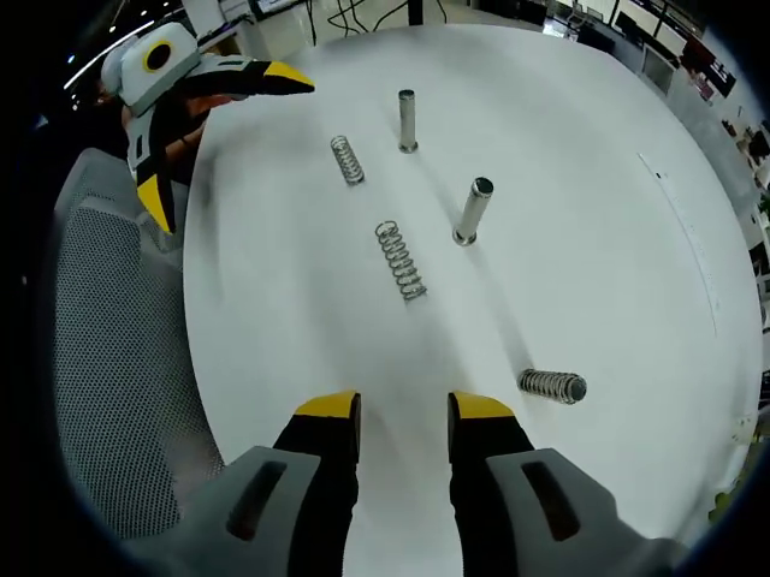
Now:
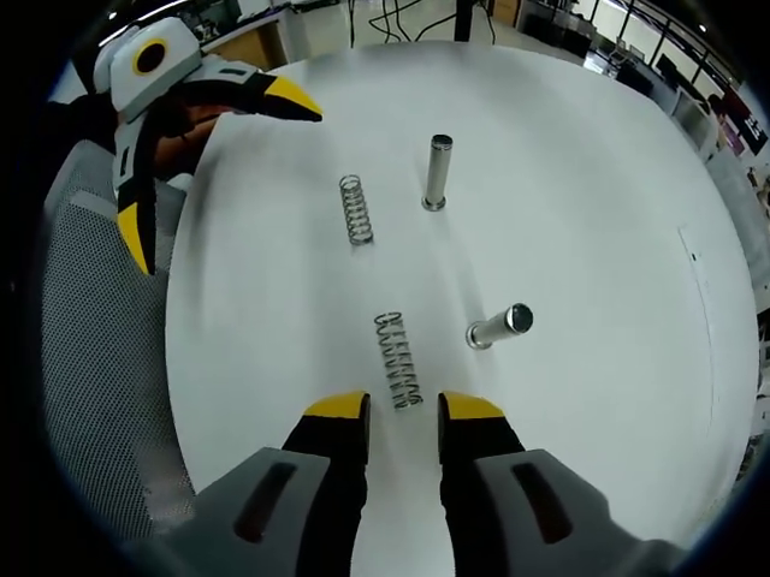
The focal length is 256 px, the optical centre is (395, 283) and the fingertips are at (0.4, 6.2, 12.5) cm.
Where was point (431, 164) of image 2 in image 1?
[401, 115]
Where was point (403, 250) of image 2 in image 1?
[390, 183]
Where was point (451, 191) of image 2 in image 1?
[421, 137]
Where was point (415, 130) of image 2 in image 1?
[385, 98]
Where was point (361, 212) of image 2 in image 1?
[351, 160]
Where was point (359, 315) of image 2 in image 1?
[359, 245]
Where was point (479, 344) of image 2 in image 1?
[465, 240]
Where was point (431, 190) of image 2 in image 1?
[404, 134]
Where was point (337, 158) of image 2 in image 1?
[323, 128]
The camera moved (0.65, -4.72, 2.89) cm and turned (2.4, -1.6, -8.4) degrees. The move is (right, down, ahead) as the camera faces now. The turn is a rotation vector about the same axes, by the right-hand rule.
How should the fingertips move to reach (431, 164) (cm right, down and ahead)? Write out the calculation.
In image 1: (401, 115)
Lens distortion: too large to triangulate
Depth ≈ 13.2 cm
Right of the camera ≈ 2.0 cm
Down from the camera ≈ -6.7 cm
Offset = (right, down, depth) - fingertips = (2.0, -6.7, 13.2) - (0.4, 6.2, 12.5) = (1.6, -12.9, 0.7) cm
Between the fingers? no
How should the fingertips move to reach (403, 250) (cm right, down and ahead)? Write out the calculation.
In image 1: (390, 183)
Lens distortion: too large to triangulate
Depth ≈ 15.8 cm
Right of the camera = (x - centre x) × depth / focal length = (403 - 395) × 15.8 / 256 = 0.5 cm
Down from the camera = (y - centre y) × depth / focal length = (250 - 283) × 15.8 / 256 = -2.0 cm
Offset = (right, down, depth) - fingertips = (0.5, -2.0, 15.8) - (0.4, 6.2, 12.5) = (0.1, -8.2, 3.3) cm
Between the fingers? no
